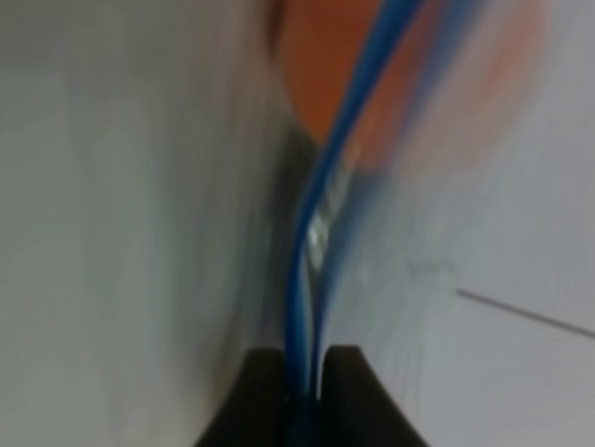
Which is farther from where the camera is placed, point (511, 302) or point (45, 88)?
point (511, 302)

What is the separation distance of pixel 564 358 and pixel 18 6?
0.453 meters

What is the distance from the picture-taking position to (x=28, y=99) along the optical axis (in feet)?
0.434

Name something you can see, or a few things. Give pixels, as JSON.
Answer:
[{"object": "orange", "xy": [394, 58]}, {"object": "blue strip", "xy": [296, 302]}]

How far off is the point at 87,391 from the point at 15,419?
3.2 cm

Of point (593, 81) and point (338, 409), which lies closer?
point (338, 409)

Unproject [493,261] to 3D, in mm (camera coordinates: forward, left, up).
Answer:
(440, -117, -23)

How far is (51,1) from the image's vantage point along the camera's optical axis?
0.428 feet

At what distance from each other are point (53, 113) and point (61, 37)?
0.015 m

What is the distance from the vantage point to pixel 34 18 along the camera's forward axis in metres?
0.128

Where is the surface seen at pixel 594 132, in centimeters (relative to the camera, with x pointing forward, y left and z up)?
(37.7, -15.1, 4.6)

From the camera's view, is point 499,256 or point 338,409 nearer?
point 338,409

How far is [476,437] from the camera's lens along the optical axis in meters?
0.562

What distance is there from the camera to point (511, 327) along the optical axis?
481 mm

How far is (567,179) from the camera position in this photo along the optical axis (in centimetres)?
39.6

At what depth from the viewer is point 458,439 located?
0.565m

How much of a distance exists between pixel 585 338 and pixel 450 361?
8.8 cm

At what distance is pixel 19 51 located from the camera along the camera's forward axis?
4.98 inches
